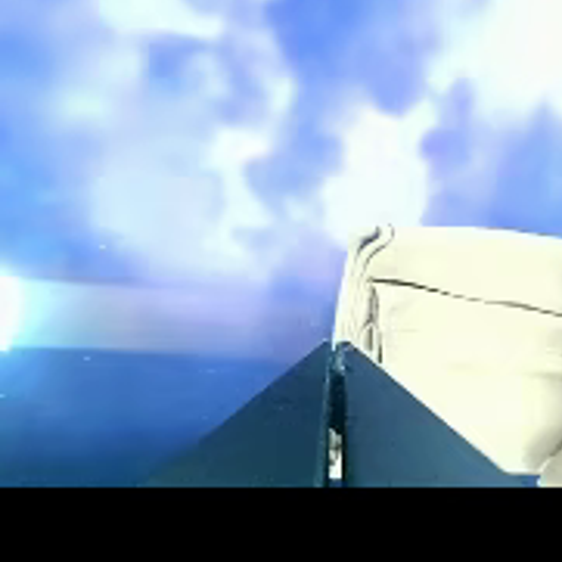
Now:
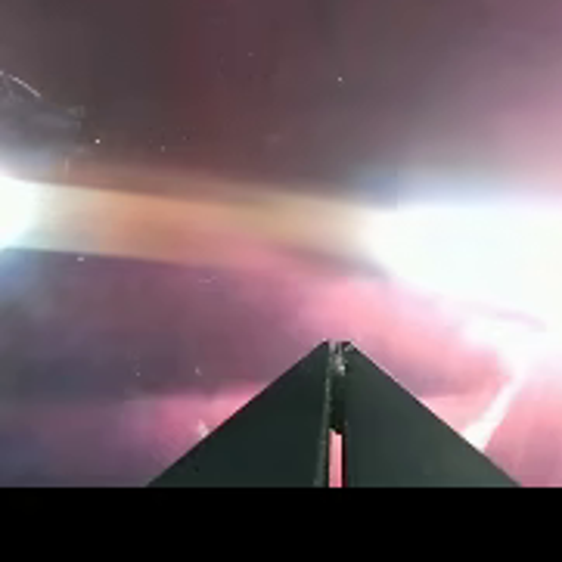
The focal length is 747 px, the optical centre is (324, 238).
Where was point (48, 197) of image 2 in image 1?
[59, 298]
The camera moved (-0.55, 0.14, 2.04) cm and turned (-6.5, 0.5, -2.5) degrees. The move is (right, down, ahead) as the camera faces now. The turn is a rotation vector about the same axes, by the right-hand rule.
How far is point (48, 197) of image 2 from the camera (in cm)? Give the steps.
Match in image 1: (59, 298)
Lens distortion: small
Corrected for the turn = (59, 298) rotated by (6.5, -0.5, 2.5) degrees = (52, 201)
Shift in x = 52 - 48 = 4 px, too small to triangulate
Depth by eye ≈ 33.6 cm
